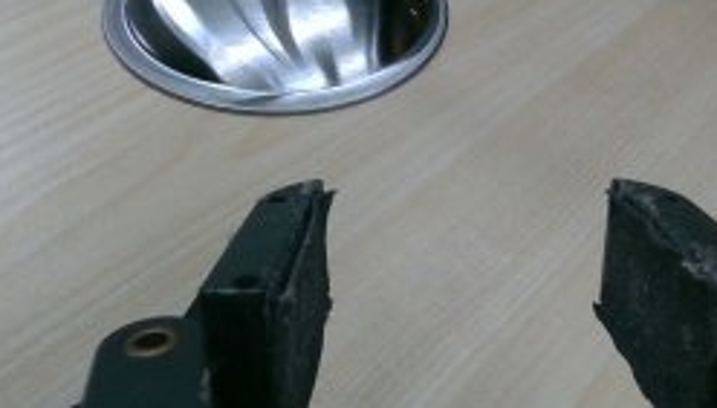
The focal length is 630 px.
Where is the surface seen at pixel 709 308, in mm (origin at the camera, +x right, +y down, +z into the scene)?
(41, 12, 70)

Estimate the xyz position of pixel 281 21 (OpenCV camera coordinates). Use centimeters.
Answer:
(-3.1, -7.6, 26.2)

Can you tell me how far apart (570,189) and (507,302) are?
0.185 ft

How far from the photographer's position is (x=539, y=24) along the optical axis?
11.21 inches

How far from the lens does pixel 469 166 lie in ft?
0.729

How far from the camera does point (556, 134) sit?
9.27 inches

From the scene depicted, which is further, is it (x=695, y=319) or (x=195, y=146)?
(x=195, y=146)

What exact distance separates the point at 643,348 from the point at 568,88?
7.41 inches

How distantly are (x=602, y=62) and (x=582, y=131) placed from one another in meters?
0.051

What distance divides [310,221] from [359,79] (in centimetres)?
16.2

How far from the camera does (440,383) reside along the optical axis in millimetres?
168

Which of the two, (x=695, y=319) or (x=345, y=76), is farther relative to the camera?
(x=345, y=76)

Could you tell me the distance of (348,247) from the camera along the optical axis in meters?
0.196

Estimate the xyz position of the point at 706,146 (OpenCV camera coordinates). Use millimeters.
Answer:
(138, -23, 236)

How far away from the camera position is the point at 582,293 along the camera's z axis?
0.619 ft

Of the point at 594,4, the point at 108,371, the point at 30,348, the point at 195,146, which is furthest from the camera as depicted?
the point at 594,4

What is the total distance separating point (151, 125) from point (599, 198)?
6.30 inches

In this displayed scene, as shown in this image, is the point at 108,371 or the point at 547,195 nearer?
the point at 108,371

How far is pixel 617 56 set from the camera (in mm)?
272

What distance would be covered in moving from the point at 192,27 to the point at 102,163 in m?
0.076

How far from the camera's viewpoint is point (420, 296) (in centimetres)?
18.6

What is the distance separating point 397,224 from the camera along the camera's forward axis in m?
0.203

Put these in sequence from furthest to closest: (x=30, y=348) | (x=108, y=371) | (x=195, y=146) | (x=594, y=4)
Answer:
(x=594, y=4) → (x=195, y=146) → (x=30, y=348) → (x=108, y=371)
